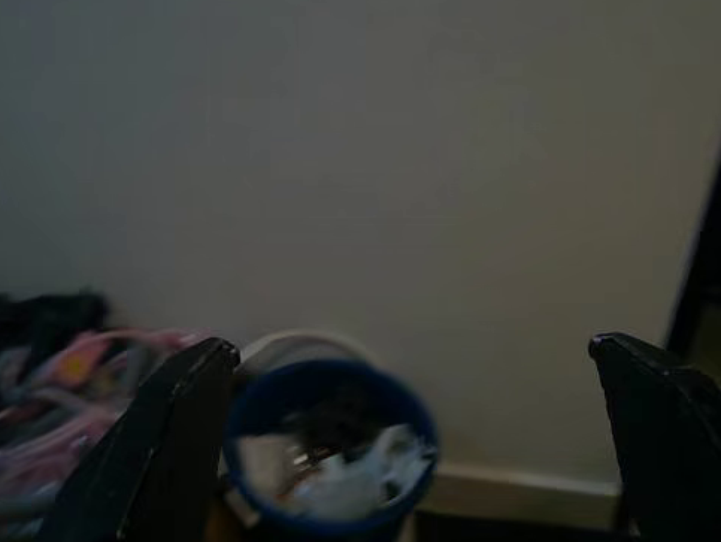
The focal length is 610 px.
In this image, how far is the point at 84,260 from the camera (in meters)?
0.884

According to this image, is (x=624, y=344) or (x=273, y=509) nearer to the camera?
(x=624, y=344)

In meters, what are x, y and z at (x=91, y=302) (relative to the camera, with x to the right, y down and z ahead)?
(-0.386, 0.045, 0.880)

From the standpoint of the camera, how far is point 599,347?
0.118m

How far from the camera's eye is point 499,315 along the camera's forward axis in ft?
2.715

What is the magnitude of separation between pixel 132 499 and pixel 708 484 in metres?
0.069

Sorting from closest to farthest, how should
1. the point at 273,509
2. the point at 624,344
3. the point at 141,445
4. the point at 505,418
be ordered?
the point at 141,445 → the point at 624,344 → the point at 273,509 → the point at 505,418

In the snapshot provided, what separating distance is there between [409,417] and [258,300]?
0.268 meters

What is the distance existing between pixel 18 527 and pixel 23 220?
0.434m

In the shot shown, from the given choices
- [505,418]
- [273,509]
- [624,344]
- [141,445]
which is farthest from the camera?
[505,418]

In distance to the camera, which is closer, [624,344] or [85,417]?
[624,344]

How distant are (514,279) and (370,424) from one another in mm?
279

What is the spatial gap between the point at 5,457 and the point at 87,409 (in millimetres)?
98

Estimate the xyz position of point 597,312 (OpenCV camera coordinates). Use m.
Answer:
(0.318, 0.056, 0.807)

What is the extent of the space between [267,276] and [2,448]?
0.377 m

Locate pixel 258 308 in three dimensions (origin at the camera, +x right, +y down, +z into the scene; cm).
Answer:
(-14.5, 5.4, 87.8)

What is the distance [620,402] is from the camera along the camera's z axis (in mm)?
105

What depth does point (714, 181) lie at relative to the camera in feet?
2.368

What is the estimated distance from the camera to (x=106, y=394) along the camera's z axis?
2.452 ft

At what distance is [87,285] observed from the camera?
90.1 centimetres

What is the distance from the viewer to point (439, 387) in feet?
2.921

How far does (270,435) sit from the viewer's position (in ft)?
2.828
